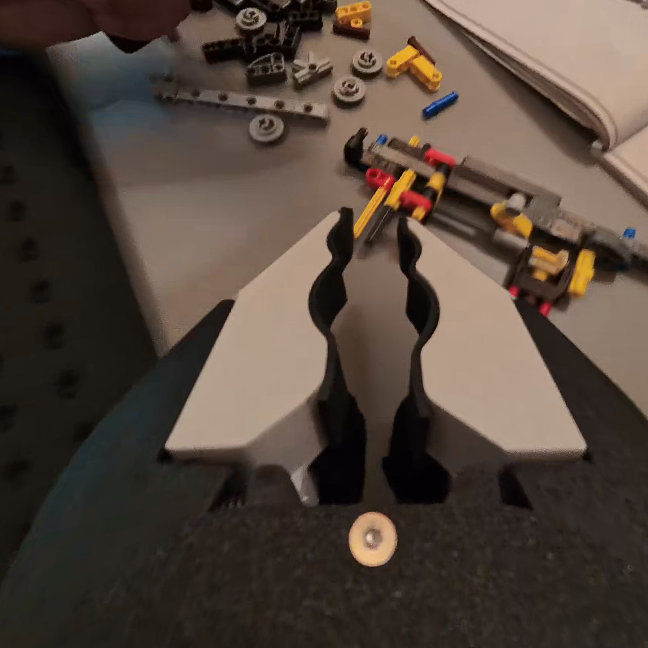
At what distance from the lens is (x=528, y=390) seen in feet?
0.233

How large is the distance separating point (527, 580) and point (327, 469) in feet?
0.438

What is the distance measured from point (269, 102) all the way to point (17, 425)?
183 mm

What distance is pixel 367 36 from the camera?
8.83 inches

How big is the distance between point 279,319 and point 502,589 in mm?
62

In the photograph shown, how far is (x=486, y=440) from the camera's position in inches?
2.57

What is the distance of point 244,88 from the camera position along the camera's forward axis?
0.226 metres

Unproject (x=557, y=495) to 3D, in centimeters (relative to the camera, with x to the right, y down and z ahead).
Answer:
(3.4, 2.4, 5.8)

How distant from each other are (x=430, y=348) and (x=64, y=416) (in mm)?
151

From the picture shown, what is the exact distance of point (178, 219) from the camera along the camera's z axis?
8.30 inches

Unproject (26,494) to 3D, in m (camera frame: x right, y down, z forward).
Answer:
(-0.101, 0.056, 0.169)

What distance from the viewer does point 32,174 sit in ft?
0.659

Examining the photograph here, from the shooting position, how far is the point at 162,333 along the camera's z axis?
0.650ft

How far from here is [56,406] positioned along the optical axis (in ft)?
0.572

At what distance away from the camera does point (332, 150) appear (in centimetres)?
21.1

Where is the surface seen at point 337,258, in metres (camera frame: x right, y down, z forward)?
(0.005, -0.019, 0.109)
